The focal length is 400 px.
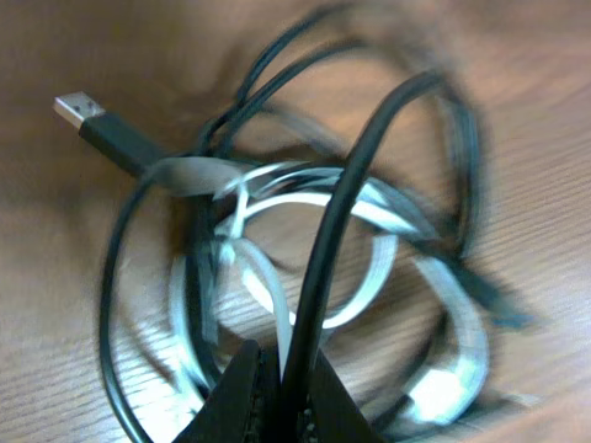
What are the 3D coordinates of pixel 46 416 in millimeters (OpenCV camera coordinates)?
(-93, 73, 143)

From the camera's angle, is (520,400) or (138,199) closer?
(138,199)

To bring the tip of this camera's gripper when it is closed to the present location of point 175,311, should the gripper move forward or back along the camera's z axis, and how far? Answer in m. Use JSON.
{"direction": "forward", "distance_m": 0.062}

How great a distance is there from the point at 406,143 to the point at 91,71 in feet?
0.451

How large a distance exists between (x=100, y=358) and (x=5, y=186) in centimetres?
7.1

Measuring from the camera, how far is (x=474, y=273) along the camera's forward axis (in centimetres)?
20.8

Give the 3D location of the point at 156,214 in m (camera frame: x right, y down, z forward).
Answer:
(-0.054, -0.003, 0.154)

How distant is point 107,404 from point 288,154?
123mm

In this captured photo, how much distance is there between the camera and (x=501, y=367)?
218 mm

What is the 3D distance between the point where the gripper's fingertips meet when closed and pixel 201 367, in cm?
7.1

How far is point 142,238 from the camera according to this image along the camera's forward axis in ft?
0.500

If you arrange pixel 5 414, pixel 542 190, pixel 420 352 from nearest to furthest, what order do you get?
pixel 5 414
pixel 420 352
pixel 542 190

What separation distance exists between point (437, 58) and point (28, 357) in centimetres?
21.6

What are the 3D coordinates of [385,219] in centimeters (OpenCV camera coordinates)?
(4.0, -0.1, 18.2)

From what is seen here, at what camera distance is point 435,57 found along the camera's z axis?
19.5cm

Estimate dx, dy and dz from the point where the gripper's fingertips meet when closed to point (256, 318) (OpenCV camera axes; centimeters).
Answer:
(-1.2, 0.7, 7.4)

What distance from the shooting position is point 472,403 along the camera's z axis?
211 millimetres

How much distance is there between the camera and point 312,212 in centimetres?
17.6

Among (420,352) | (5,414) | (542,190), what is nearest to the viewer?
(5,414)

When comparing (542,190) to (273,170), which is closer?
(273,170)

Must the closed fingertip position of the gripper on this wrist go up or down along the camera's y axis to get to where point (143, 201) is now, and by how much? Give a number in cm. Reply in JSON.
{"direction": "up", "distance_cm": 4.2}

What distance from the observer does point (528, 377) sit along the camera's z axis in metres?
0.225

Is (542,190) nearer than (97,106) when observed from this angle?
No

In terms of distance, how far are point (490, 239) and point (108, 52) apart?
0.646ft

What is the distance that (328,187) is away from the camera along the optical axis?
171mm

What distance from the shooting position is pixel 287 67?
16.9 centimetres

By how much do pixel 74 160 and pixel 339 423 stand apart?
0.132 metres
